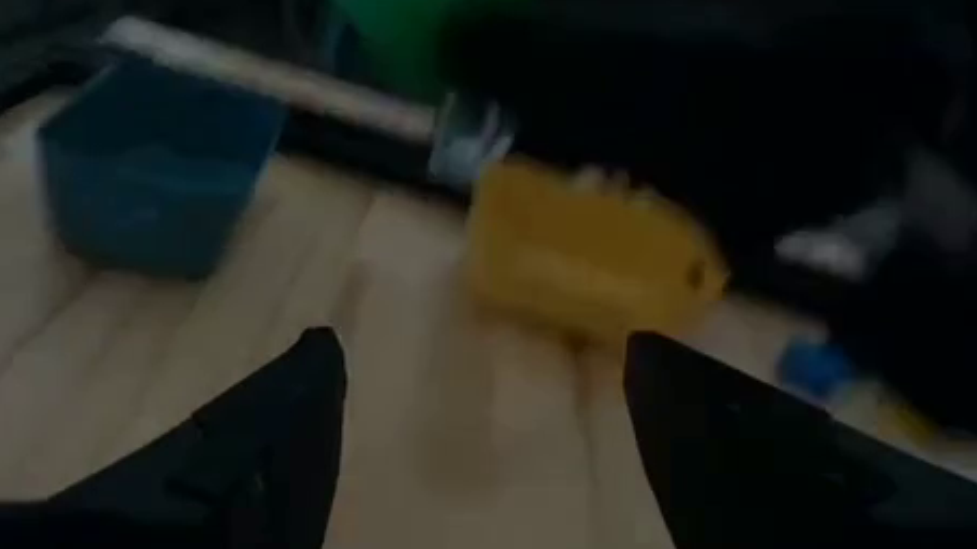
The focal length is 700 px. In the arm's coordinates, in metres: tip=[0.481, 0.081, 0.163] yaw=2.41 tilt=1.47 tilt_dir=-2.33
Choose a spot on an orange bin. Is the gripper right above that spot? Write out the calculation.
Orange bin: pixel (593, 260)
Spot straight below the gripper: below the image
Error right in the image ≈ 0.133 m
Error up in the image ≈ 0.334 m
Image right, in the arm's axes = (cos(yaw), sin(yaw)) = (cos(2.41), sin(2.41)) = (-0.744, 0.668)
Image up, in the arm's axes = (-sin(yaw), cos(yaw)) = (-0.668, -0.744)
Move = error right × image right + error up × image up = 0.133 × (-0.744, 0.668) + 0.334 × (-0.668, -0.744) = (-0.322, -0.160) m
New position = tip + move = (0.481, 0.081) + (-0.322, -0.160) = (0.159, -0.079) m
Length of the move = √((-0.322)² + (-0.160)²) = 0.360 m
Lined up (within 0.02 m)? 0.360 ≥ 0.02, so no
